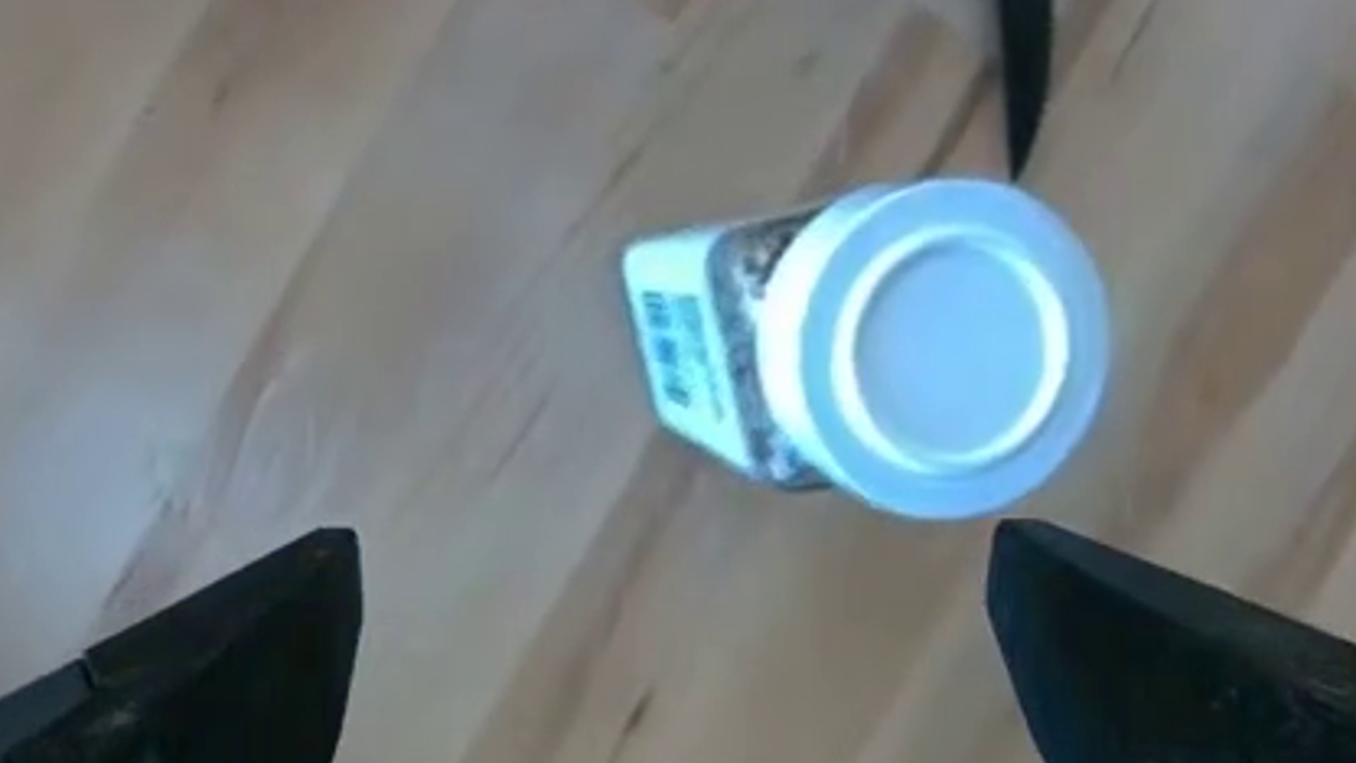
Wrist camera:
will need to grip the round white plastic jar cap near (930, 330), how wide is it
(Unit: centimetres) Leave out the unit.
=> 4.7
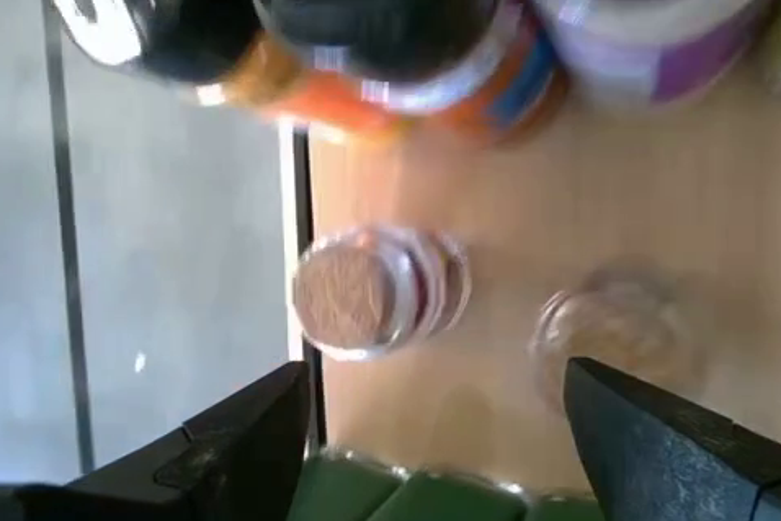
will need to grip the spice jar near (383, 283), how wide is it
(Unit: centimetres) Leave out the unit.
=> 3.5
